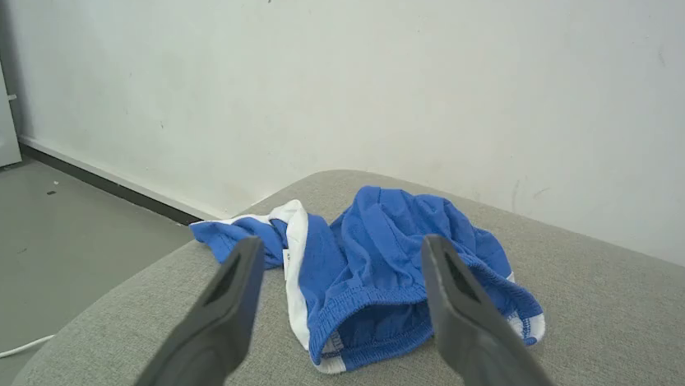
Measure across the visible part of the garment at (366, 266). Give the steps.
True span ≈ 13.0 cm
Edges: (356, 194), (380, 360)
Span in the image = √((380 - 356)² + (360 - 194)²) = 168 px
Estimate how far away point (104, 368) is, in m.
0.283
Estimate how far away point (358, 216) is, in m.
0.334
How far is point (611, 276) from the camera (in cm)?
39.0
